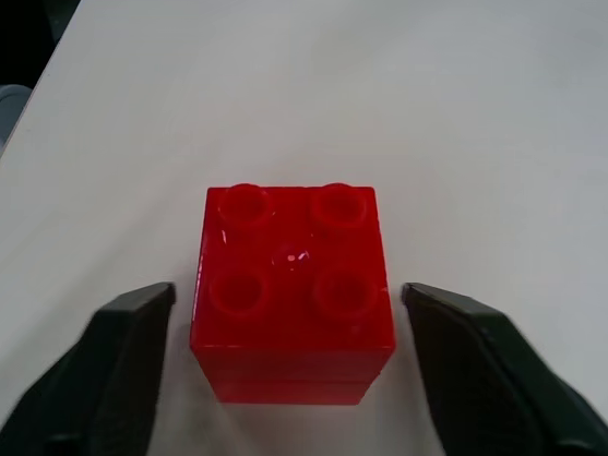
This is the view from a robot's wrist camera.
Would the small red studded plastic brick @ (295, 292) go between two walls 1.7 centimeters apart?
no
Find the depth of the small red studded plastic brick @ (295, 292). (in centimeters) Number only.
7.6
